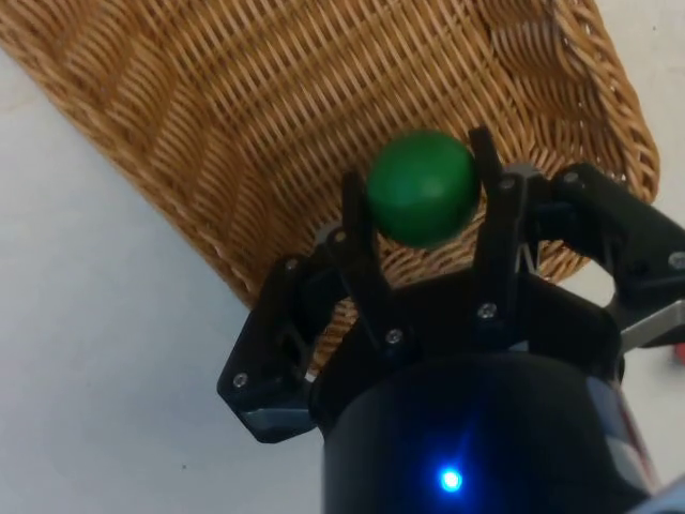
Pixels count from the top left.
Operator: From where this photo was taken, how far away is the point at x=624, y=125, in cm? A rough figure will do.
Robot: 27 centimeters
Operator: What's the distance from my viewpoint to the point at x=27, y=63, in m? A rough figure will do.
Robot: 0.23 meters
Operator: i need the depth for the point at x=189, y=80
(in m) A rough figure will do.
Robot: 0.30 meters
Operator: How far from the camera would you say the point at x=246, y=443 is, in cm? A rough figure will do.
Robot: 46 centimeters
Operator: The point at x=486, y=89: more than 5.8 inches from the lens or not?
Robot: yes
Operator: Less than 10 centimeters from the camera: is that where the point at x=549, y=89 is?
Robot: no
